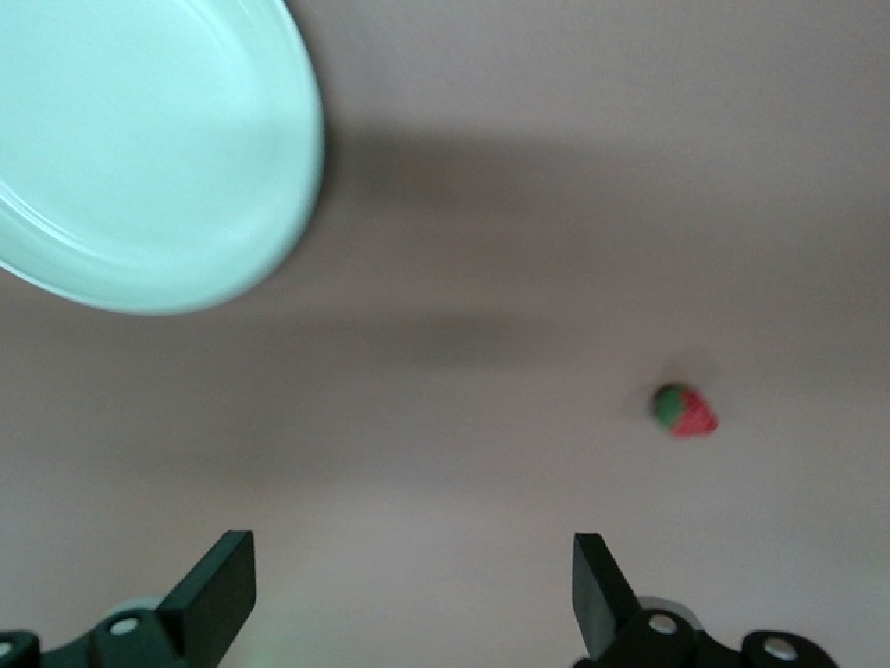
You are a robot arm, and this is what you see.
Right now, the plate at (162,128) is 23.3 centimetres from the gripper tips.
